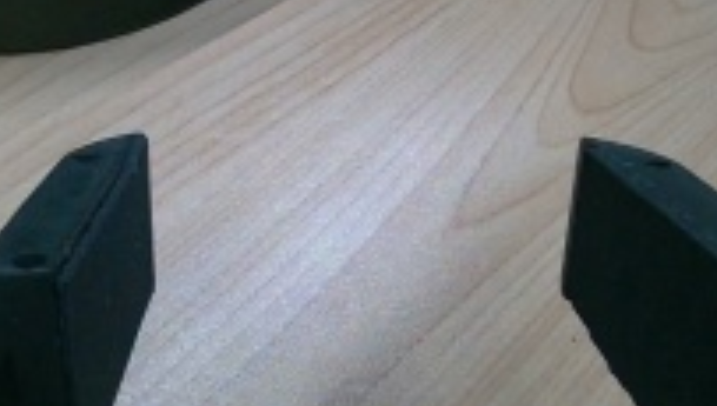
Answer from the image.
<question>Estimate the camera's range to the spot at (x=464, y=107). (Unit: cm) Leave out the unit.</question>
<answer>18.0</answer>
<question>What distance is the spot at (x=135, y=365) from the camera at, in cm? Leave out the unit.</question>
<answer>13.7</answer>
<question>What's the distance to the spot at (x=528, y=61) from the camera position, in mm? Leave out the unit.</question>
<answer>191</answer>
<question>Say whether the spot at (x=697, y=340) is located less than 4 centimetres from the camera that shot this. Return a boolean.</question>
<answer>False</answer>
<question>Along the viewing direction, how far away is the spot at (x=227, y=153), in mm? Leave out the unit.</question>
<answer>167</answer>
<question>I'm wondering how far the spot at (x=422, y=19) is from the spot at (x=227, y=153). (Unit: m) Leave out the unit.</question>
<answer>0.066</answer>
